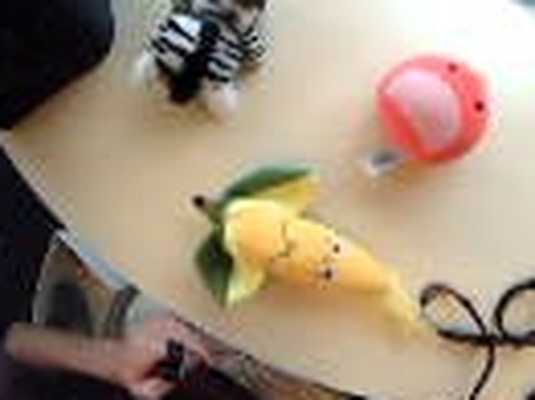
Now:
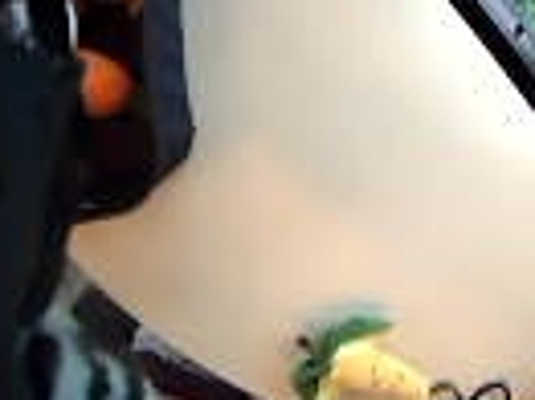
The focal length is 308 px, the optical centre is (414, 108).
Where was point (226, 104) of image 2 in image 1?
[142, 12]
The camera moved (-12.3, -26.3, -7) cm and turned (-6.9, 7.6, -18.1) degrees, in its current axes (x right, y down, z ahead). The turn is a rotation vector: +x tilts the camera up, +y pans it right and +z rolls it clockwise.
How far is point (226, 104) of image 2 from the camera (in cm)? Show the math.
In image 1: (142, 12)
Lens distortion: too large to triangulate
Estimated depth ≈ 30.6 cm
